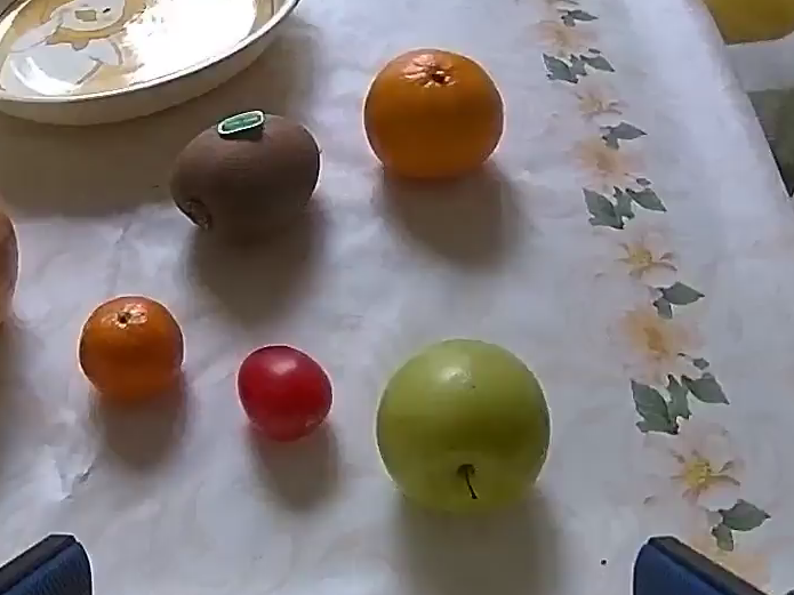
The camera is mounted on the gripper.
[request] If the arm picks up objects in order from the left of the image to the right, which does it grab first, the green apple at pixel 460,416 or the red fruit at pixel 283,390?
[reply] the red fruit
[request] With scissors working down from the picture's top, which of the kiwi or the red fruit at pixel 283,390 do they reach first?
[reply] the kiwi
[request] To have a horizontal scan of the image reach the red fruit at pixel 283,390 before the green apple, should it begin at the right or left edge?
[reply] left
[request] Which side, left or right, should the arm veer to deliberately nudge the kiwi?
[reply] left
